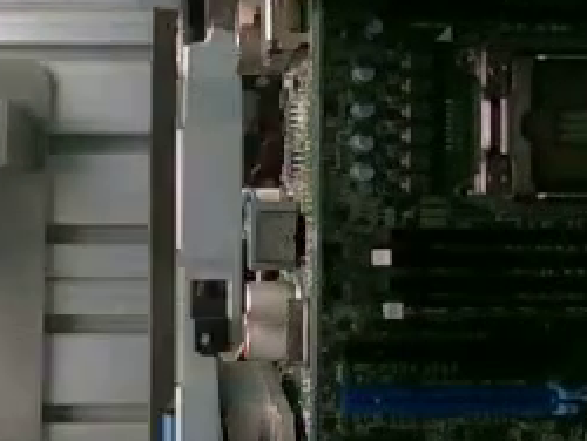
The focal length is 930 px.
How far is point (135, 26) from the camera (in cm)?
40.9
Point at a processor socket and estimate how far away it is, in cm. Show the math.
Location: (576, 113)
Edge pixels: (574, 41), (574, 202)
Apparent size = 202 - 41 = 161 px
True size ≈ 6.9 cm
Distance = focal length · true size / apparent size = 930 · 6.9 / 161 = 39.9 cm
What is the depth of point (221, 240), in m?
0.242
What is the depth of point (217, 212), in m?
0.242
